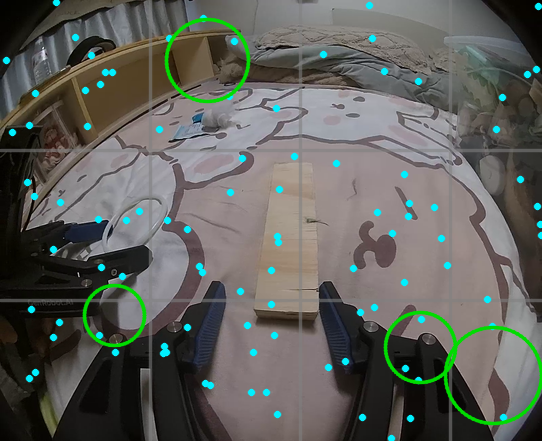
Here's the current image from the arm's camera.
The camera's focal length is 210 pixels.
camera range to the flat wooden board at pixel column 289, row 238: 120 mm.
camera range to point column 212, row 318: 89 mm.
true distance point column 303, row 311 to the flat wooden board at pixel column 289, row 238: 44 mm.
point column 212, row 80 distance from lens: 796 mm.
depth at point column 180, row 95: 647 mm.
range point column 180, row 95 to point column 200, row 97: 310 mm.
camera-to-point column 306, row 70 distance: 580 mm.
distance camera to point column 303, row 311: 91 mm.
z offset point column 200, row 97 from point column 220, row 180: 272 mm.
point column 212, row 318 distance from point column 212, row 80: 1098 mm.
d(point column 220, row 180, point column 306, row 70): 687 mm.
